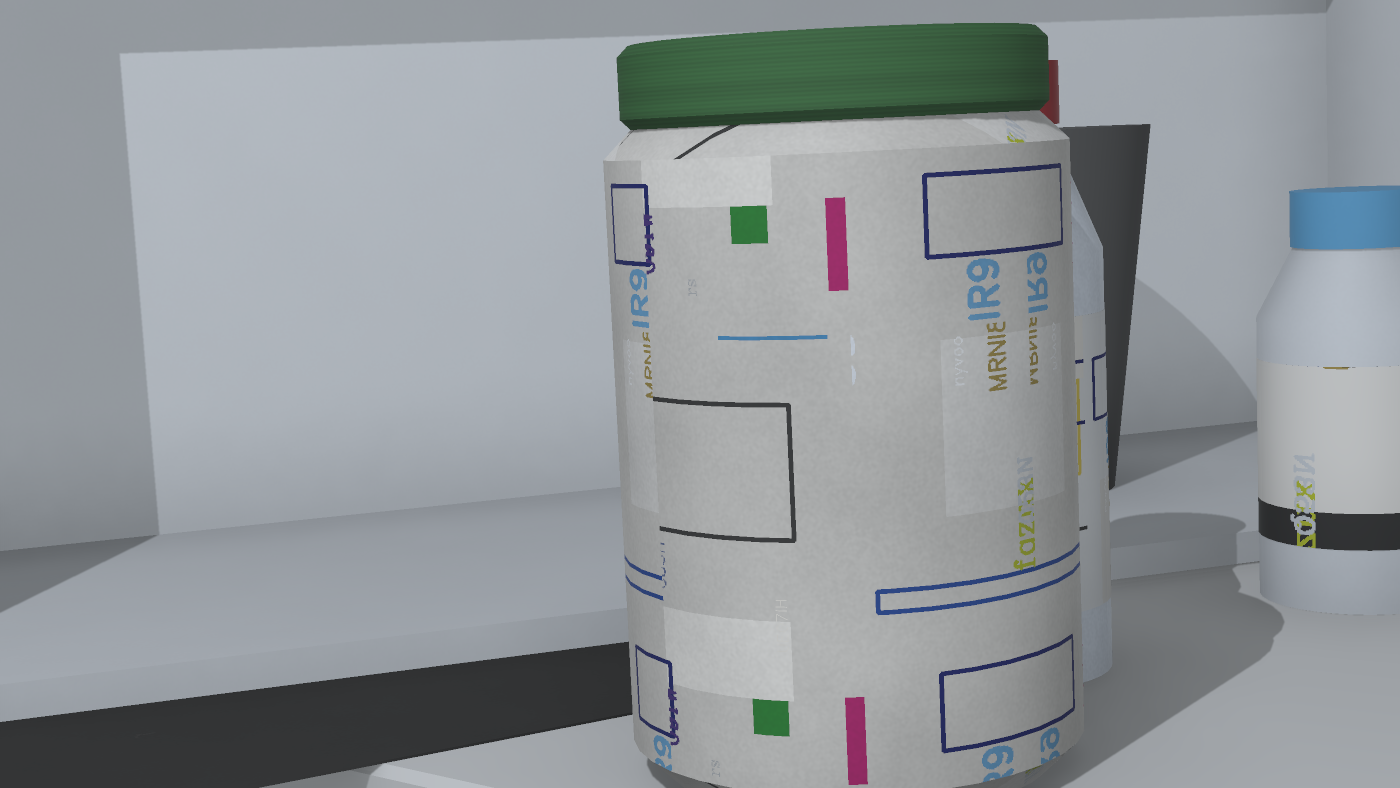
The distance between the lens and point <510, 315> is 24.6 inches.
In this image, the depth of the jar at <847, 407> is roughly 13.3 inches.
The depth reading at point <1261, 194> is 27.7 inches.
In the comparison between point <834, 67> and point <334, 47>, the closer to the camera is point <834, 67>.
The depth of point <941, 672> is 13.6 inches.
